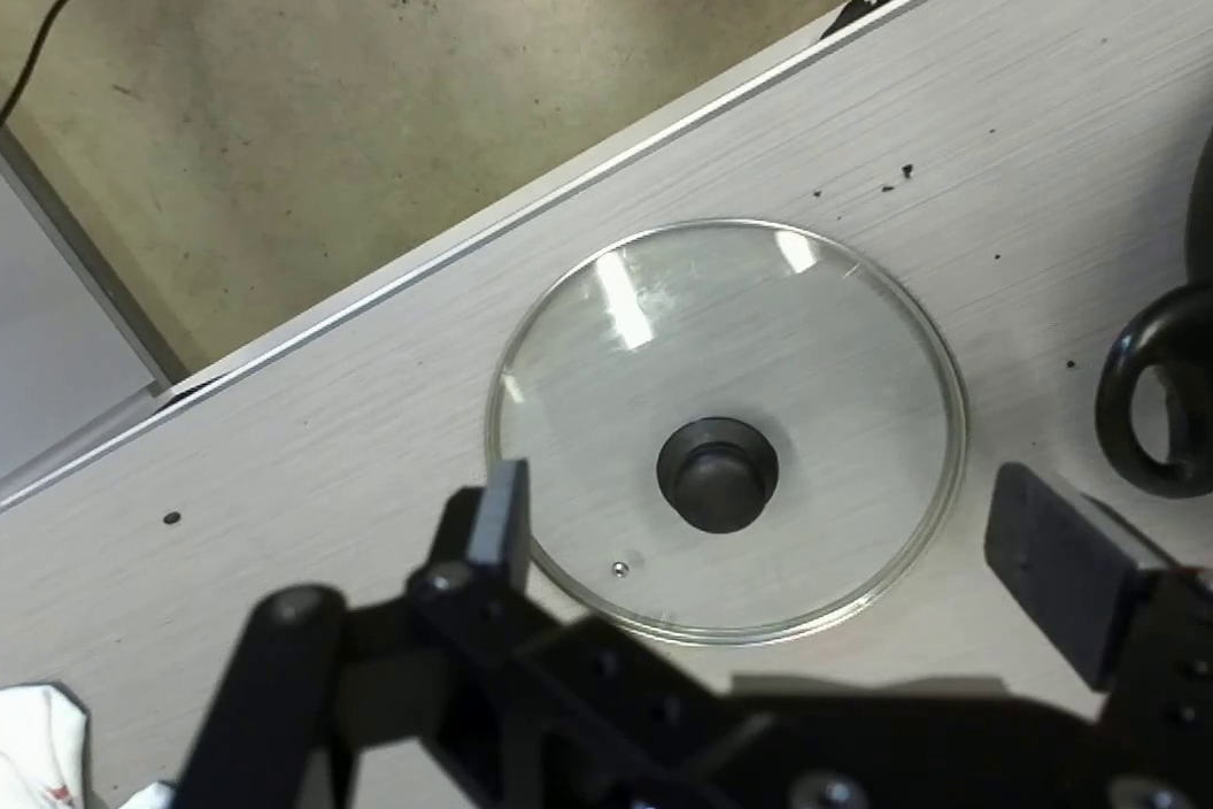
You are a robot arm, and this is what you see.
If the camera swivels sideways, in which direction, right or left, does the pot handle get centred before it is lost?
Options: right | left
right
First claim: the pot handle is closer to the camera than the lid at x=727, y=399. Second claim: the lid is closer to the camera than the pot handle. Which should be accepted, the first claim or the second claim?
Options: the second claim | the first claim
the first claim
If the arm must approach the knob from the side without crossing over the pot handle in the image, should it come from the right or left?
Options: right | left
left
